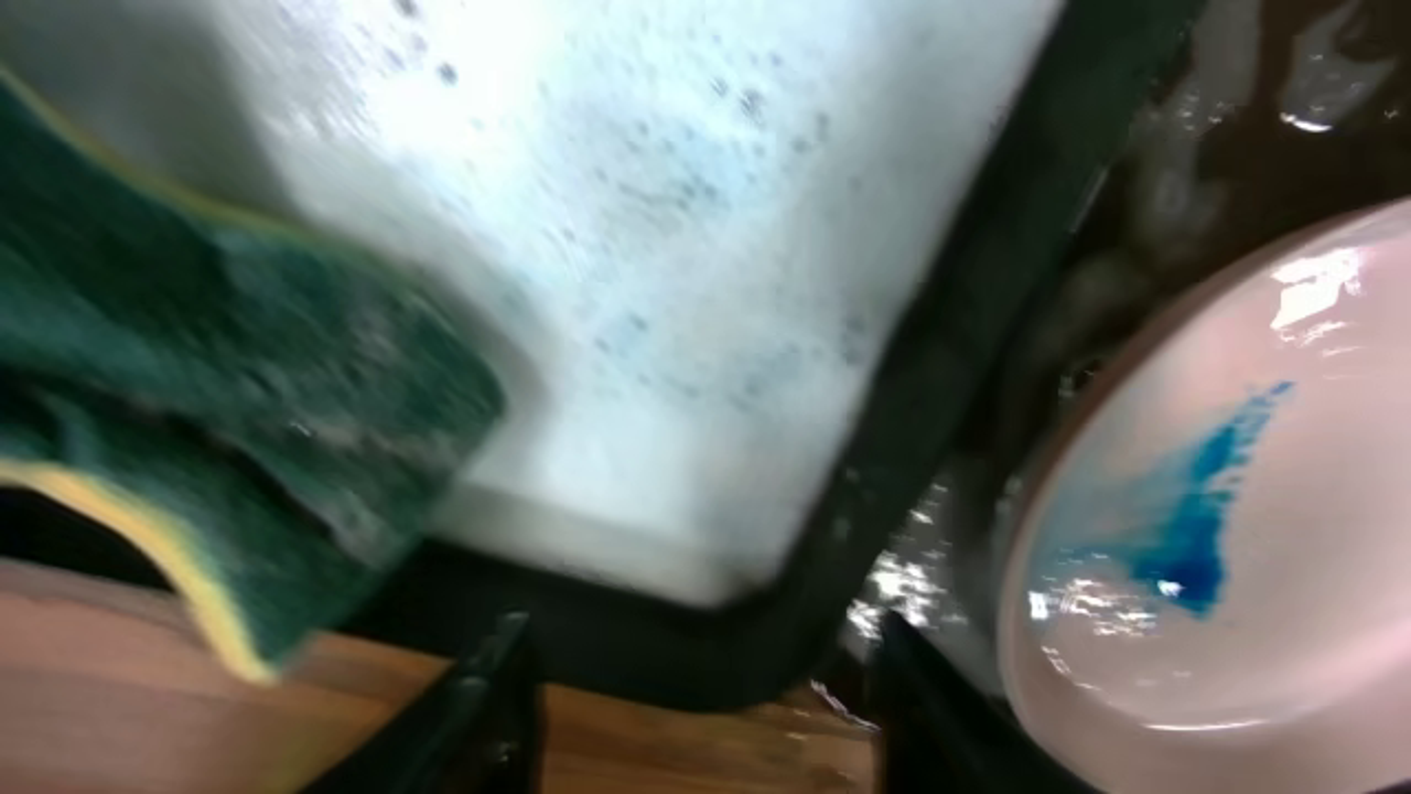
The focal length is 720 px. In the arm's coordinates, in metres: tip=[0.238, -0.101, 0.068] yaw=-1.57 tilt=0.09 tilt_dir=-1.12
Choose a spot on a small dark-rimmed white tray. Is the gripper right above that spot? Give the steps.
Small dark-rimmed white tray: pixel (968, 287)
Spot straight below the gripper: (678, 411)
Gap right in the image ≈ 0.065 m
Gap up in the image ≈ 0.028 m
Image right, in the arm's axes = (cos(yaw), sin(yaw)) = (cos(-1.57), sin(-1.57)) = (0.001, -1.000)
Image up, in the arm's axes = (-sin(yaw), cos(yaw)) = (1.000, 0.001)
Move = gap right × image right + gap up × image up = 0.065 × (0.001, -1.000) + 0.028 × (1.000, 0.001) = (0.028, -0.065) m
New position = tip + move = (0.238, -0.101) + (0.028, -0.065) = (0.266, -0.166) m
Length of the move = √(0.028² + (-0.065)²) = 0.071 m
Lined up (within 0.02 m)? 0.071 ≥ 0.02, so no
